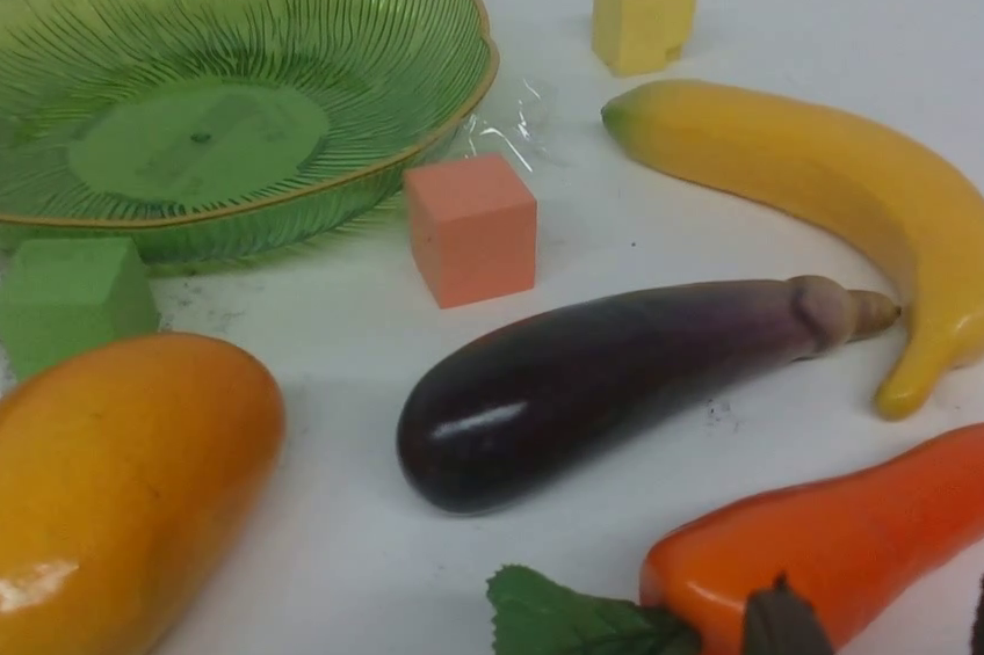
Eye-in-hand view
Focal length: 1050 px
If the pink cube at pixel 472,203 tows the banana at pixel 791,153 behind it, which way is the pair heading in the image, right or left? left
If the image is cropped to the columns between its right edge and the pink cube at pixel 472,203's center, is the banana at pixel 791,153's center inside the crop? yes
